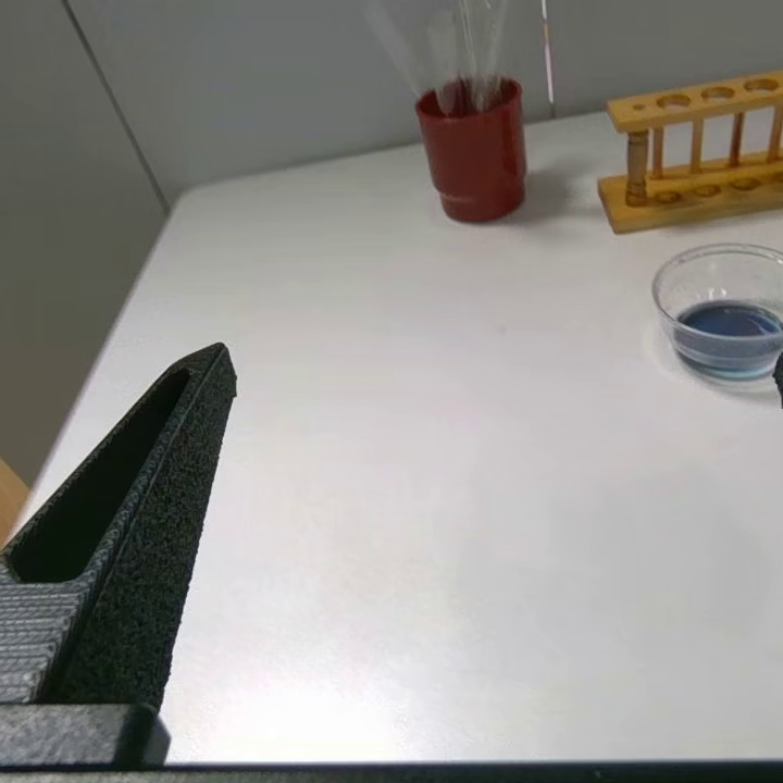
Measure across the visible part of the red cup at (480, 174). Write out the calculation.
True size ~ 8.5 cm
Edge pixels: (470, 111), (487, 219)
Apparent size = sqrt((487 - 470)**2 + (219 - 111)**2) = 109 px
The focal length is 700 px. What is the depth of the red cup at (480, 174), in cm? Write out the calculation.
Depth = focal length * true size / apparent size = 700 * 8.5 / 109 = 54.6 cm
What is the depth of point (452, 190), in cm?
54.7
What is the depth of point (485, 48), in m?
0.531
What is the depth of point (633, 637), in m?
0.293
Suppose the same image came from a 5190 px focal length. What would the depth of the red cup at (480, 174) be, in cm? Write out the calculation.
Depth = focal length * true size / apparent size = 5190 * 8.5 / 109 = 404.7 cm
